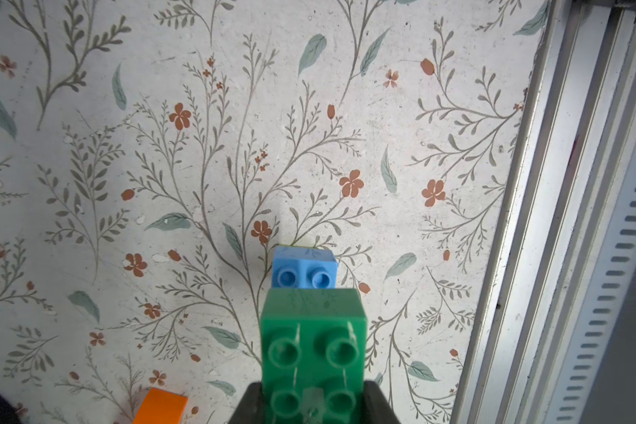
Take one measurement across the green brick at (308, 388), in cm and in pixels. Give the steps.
Real size ≈ 2.8 cm
Opposite edges: (263, 388), (362, 388)
Apparent size = 362 − 263 = 99 px
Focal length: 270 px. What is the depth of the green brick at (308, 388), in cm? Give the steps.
Distance from the camera = focal length × real size / apparent size = 270 × 2.8 / 99 = 7.6 cm
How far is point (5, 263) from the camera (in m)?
0.190
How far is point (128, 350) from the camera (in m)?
0.215
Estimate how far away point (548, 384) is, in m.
0.256
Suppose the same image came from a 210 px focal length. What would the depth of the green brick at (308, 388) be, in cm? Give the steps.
Distance from the camera = focal length × real size / apparent size = 210 × 2.8 / 99 = 5.9 cm
